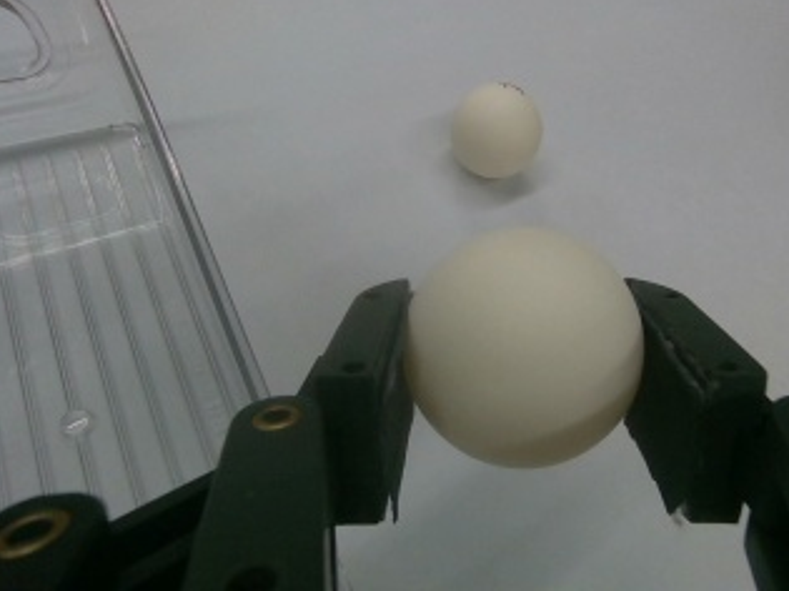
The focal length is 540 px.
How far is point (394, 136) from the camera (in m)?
0.247
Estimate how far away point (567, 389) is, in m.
0.068
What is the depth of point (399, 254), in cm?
21.4
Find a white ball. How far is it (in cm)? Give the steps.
Pixel: (497, 128)
Edge pixels: (497, 83), (497, 176)
Size in pixels = 176 − 83 = 93 px
Physical size ≈ 3.7 cm
Depth = focal length × physical size / size in pixels = 540 × 3.7 / 93 = 21.5 cm
